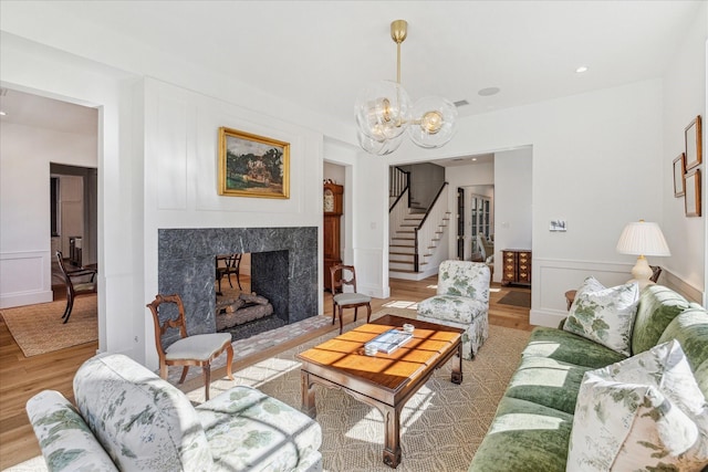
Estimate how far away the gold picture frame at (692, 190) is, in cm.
253.9
